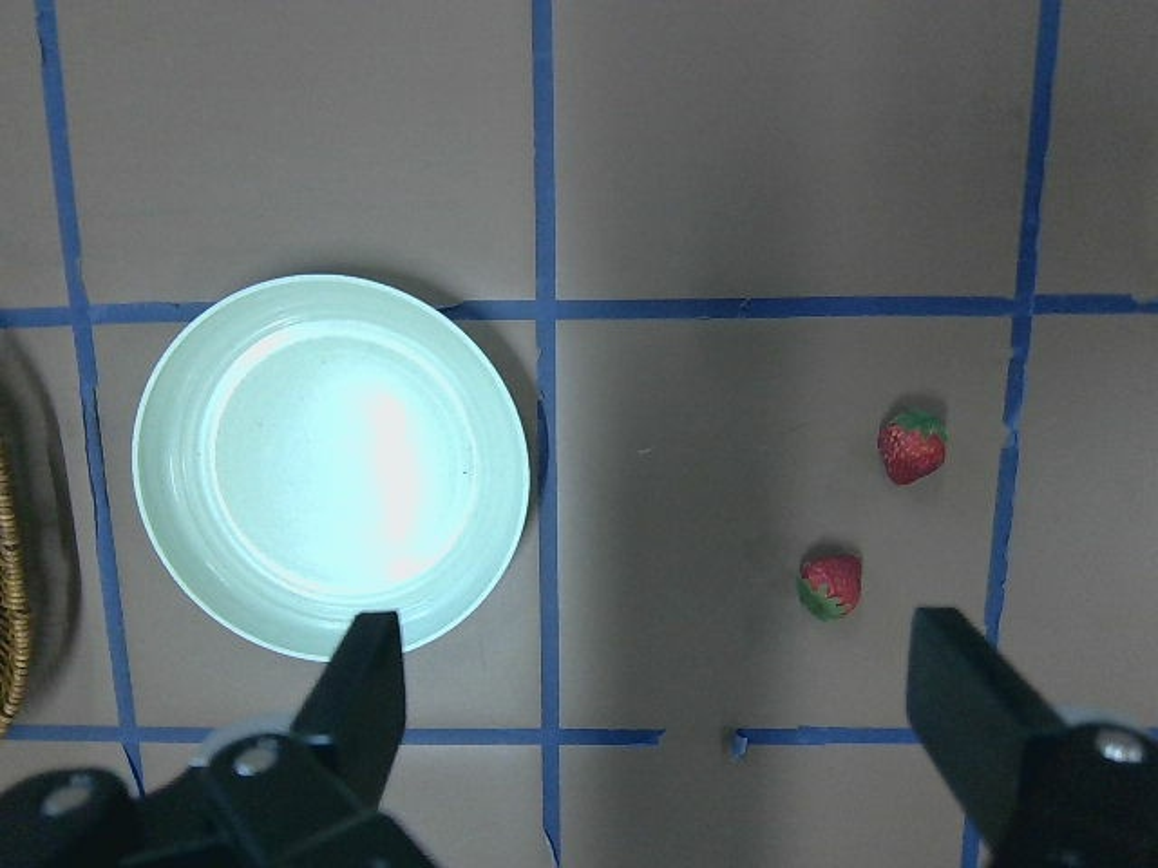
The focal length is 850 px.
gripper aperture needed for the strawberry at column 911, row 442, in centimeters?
3.3 cm
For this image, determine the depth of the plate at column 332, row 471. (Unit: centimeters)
43.6 cm
